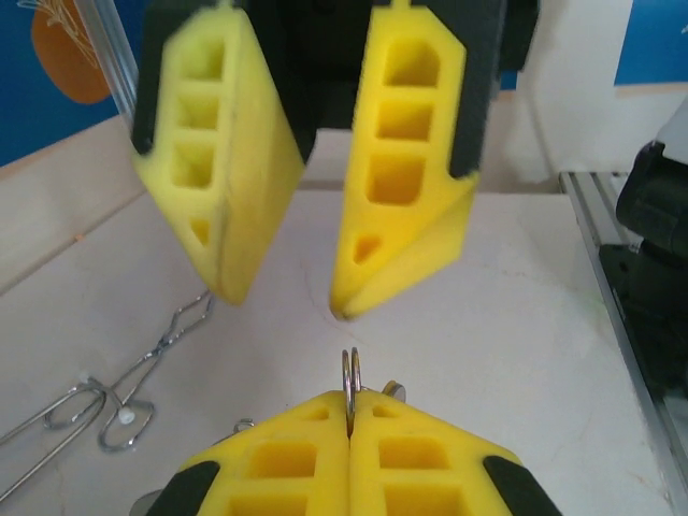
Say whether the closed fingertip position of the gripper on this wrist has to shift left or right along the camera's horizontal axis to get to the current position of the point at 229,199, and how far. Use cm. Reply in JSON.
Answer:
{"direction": "left", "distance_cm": 2.6}

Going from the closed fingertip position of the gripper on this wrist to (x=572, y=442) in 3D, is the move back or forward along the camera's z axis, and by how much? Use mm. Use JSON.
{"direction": "forward", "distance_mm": 201}

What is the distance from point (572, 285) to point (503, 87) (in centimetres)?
31.8

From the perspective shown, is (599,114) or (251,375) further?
(599,114)

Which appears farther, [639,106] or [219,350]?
[639,106]

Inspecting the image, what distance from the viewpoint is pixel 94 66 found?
2.289 ft

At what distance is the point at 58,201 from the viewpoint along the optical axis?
25.54 inches

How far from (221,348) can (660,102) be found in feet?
2.088

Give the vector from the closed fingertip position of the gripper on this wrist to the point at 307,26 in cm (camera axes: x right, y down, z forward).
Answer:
(-1.1, -9.7, 2.0)

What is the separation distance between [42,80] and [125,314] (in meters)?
0.406

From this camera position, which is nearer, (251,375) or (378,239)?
(378,239)

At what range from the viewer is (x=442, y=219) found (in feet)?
0.267

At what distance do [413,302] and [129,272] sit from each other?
0.368 m

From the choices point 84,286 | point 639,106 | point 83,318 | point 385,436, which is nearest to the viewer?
point 385,436

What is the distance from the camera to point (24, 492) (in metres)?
0.311

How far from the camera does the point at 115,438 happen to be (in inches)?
13.37

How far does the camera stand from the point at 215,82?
0.296 ft

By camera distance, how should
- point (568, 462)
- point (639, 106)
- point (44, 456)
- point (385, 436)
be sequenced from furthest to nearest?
point (639, 106) → point (44, 456) → point (568, 462) → point (385, 436)

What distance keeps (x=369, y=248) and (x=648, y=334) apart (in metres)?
0.378

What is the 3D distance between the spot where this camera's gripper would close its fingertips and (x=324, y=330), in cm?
32.7

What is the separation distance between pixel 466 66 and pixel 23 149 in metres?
0.713

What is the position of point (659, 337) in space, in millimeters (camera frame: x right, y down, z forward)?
(265, 67, 352)

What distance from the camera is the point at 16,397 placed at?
1.278ft

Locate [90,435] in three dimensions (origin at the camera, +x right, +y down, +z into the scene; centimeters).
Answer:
(-20.9, 14.7, 34.4)

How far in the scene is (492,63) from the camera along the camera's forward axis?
0.263 ft

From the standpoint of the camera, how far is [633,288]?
379 millimetres

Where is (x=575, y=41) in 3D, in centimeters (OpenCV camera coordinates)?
(30.1, -28.1, 54.5)
